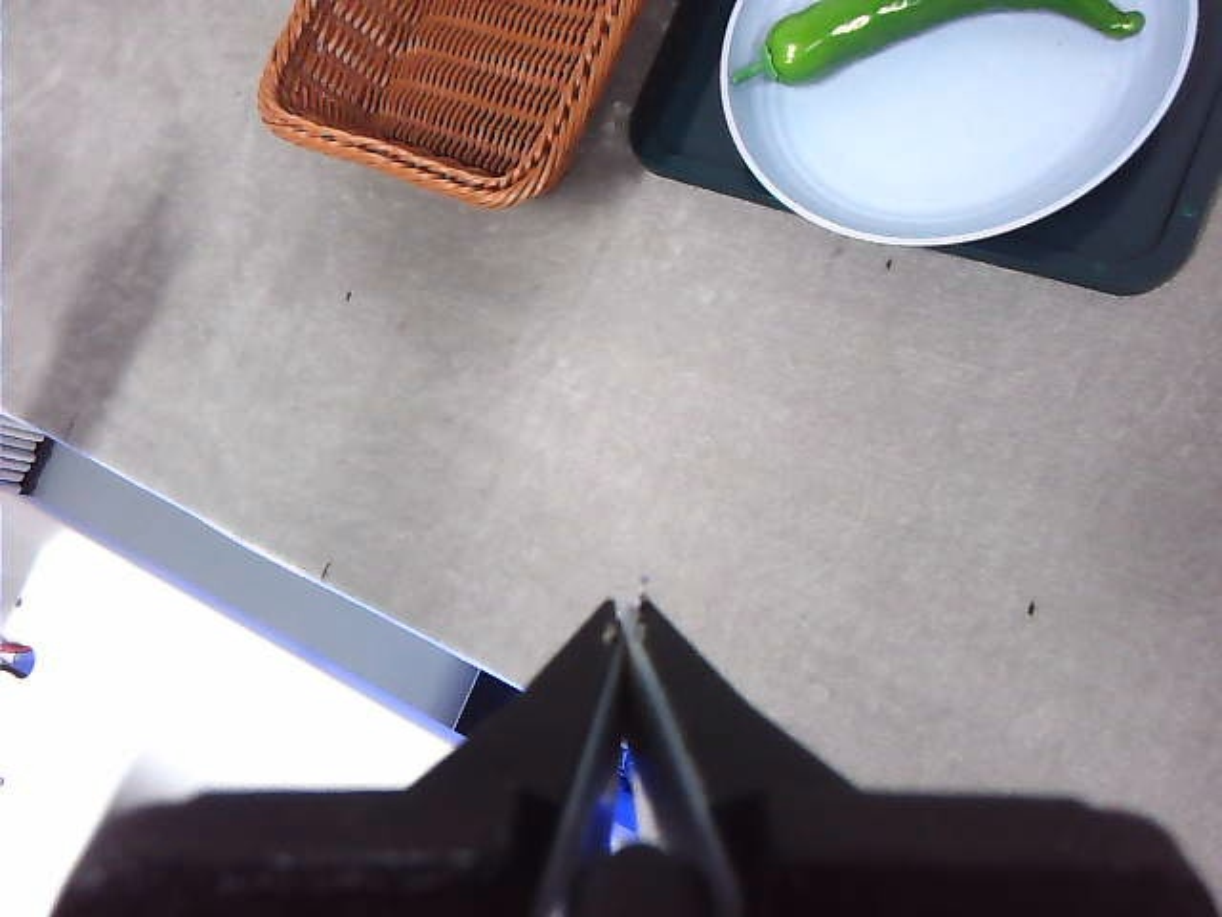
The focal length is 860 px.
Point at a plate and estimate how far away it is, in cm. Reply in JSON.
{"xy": [978, 125], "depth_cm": 39.7}
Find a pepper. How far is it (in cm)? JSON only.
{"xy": [833, 33], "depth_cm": 40.0}
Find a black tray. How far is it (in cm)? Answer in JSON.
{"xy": [1127, 237], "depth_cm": 37.0}
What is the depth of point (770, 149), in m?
0.417
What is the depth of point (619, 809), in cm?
19.5
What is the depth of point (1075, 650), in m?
0.348
